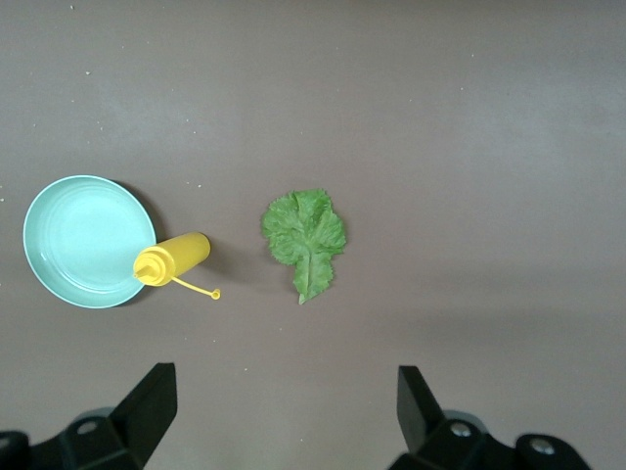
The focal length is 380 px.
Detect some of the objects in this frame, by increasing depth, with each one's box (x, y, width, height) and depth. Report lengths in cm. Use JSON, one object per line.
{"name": "yellow squeeze bottle", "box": [133, 232, 87, 68], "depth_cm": 42.4}
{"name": "green lettuce leaf", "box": [261, 189, 85, 116], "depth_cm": 55.1}
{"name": "turquoise plate", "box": [23, 175, 133, 133], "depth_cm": 56.7}

